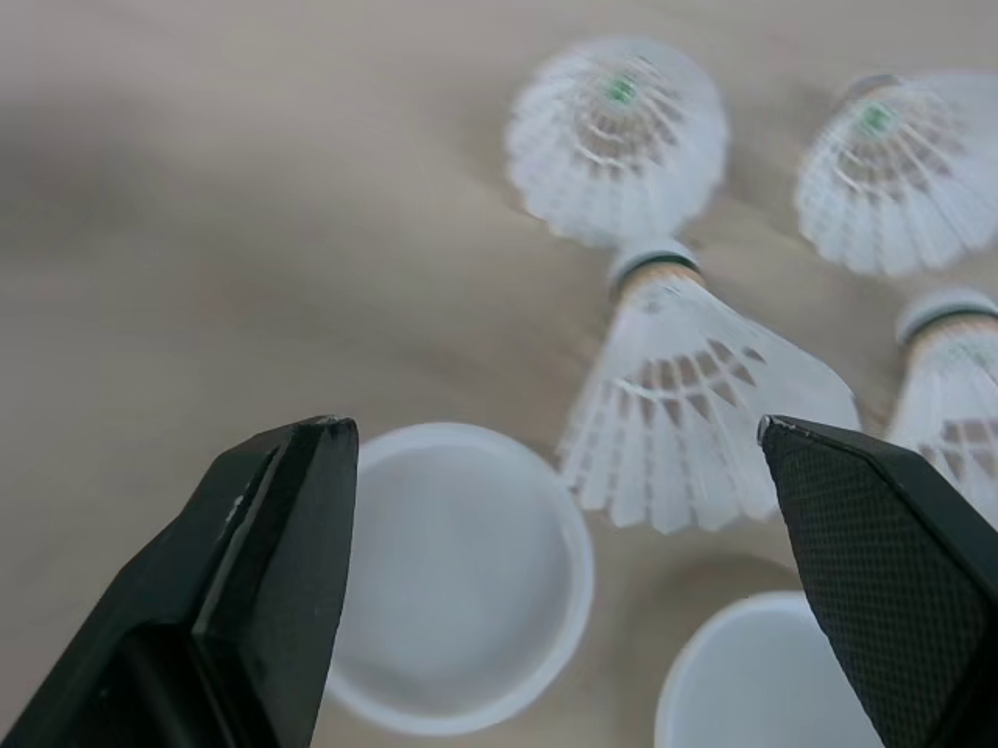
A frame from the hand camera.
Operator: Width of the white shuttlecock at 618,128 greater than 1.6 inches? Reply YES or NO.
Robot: YES
